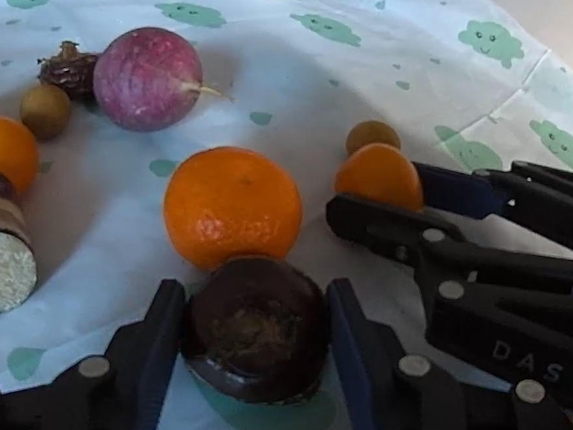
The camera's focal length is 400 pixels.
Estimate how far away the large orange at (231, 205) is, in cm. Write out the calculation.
Actual span ≈ 4.6 cm
Edge pixels: (163, 216), (299, 195)
Span in pixels = √((299 − 163)² + (216 − 195)²) = 138 px
Distance = focal length × actual span ÷ span in pixels = 400 × 4.6 ÷ 138 = 13.3 cm
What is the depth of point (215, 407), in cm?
10.8
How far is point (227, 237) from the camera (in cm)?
12.0
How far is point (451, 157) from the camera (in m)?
0.22
